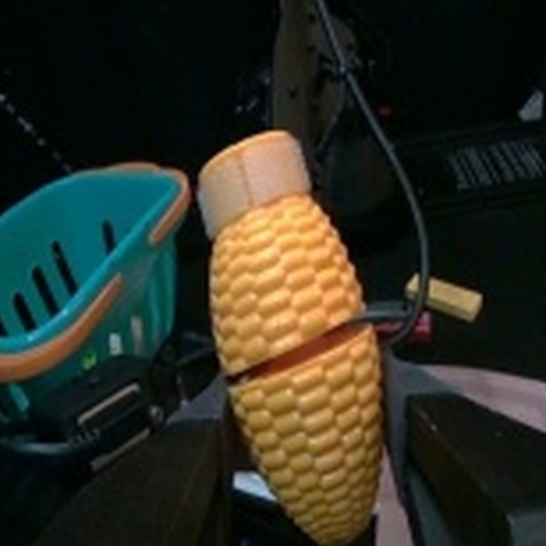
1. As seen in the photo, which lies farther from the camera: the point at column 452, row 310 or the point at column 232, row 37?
the point at column 232, row 37
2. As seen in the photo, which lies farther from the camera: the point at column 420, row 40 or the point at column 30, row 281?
the point at column 420, row 40
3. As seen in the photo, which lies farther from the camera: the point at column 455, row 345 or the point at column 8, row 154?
the point at column 8, row 154
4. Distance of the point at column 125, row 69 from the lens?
847 millimeters
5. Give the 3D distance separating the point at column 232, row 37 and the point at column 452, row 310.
456 millimeters
